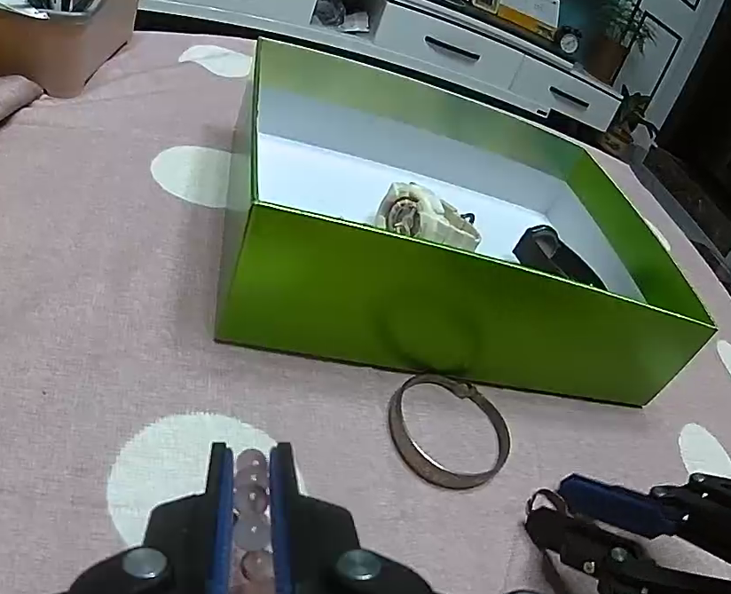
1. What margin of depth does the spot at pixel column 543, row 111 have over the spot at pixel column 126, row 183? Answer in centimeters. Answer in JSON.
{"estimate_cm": 187.3}
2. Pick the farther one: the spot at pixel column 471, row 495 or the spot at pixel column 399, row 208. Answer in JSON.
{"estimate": "spot at pixel column 399, row 208"}
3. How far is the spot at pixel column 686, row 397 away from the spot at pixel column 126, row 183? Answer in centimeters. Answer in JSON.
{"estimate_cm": 40.9}
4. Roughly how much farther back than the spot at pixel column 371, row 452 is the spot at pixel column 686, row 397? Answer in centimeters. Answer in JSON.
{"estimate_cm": 13.6}
